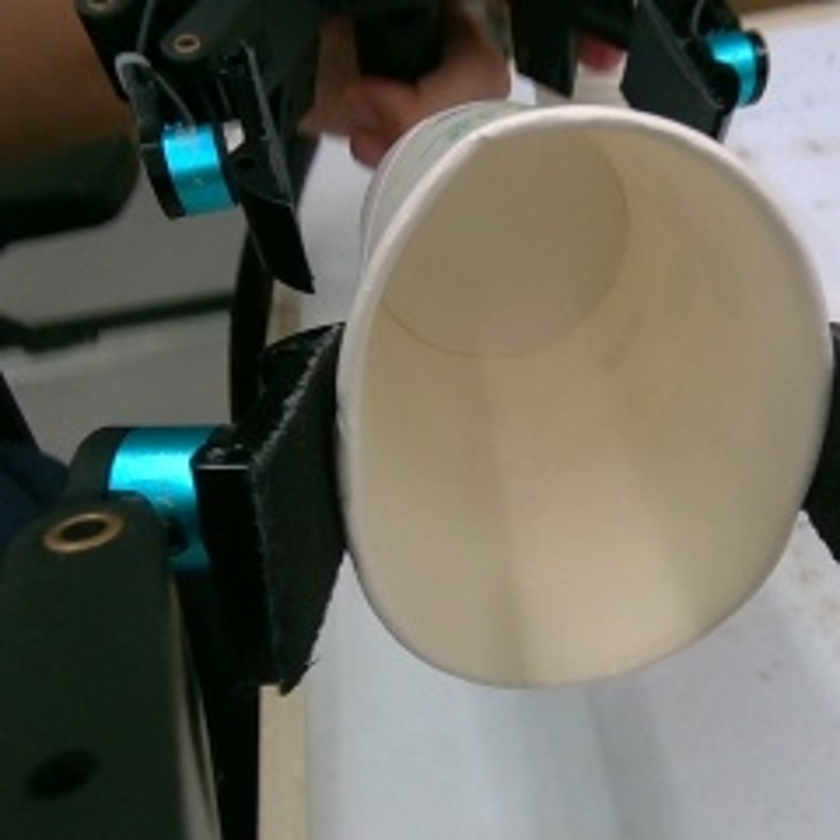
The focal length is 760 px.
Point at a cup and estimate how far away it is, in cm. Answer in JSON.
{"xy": [586, 358], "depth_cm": 13.9}
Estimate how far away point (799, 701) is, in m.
0.193
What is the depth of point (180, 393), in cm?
133.6
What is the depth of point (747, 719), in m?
0.191
